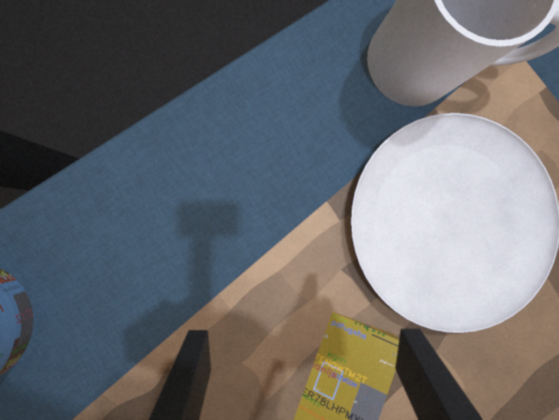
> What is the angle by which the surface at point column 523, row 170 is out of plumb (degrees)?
About 65°
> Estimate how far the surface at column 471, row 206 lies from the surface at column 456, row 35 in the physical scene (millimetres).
About 135mm
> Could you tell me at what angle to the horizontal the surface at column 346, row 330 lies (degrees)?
About 21°
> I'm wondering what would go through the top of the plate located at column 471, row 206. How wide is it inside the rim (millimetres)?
About 159mm
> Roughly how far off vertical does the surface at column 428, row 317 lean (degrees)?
About 60°
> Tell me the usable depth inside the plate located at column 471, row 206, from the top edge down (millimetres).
About 11mm
